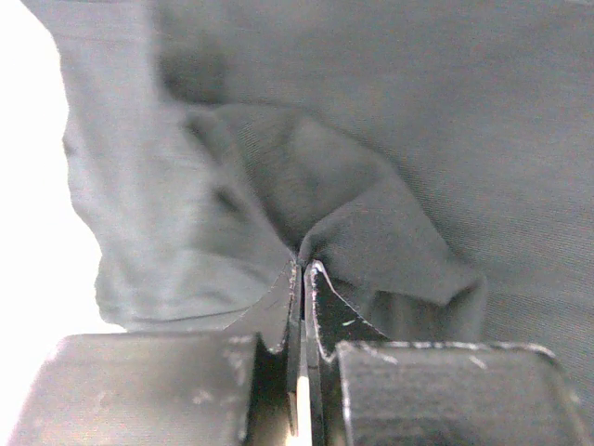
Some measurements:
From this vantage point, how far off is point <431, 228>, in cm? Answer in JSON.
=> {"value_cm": 13.9}
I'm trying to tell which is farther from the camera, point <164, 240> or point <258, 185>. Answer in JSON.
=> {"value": "point <164, 240>"}
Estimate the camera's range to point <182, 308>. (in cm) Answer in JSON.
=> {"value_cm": 22.5}
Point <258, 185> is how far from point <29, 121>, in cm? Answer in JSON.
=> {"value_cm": 27.4}
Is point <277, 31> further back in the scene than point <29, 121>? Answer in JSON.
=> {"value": false}
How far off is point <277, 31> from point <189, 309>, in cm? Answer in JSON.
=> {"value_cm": 16.2}
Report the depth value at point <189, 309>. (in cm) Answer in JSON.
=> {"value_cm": 22.2}
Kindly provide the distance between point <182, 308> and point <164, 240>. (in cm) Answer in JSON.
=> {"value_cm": 4.4}
